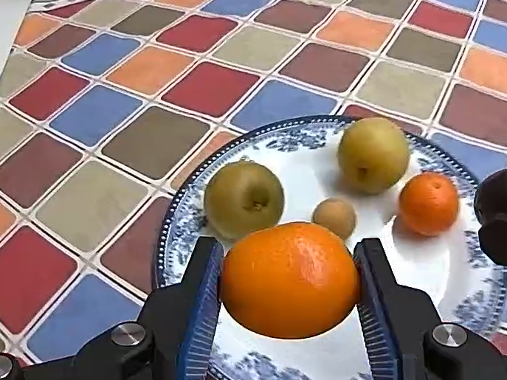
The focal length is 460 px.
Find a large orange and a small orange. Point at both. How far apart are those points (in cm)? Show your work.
Large orange: at (291, 278), depth: about 9.9 cm
Small orange: at (430, 201), depth: about 26.7 cm
Offset across the image: about 8.7 cm
Depth offset = 26.7 - 9.9 = 16.8 cm
Total distance = sqrt(offset across the image^2 + depth offset^2) = sqrt(8.7^2 + 16.8^2) = 18.9 cm
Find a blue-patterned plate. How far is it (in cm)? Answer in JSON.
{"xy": [319, 375], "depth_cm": 21.2}
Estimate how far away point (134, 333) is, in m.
0.08
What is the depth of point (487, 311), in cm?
22.8
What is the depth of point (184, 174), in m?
0.33
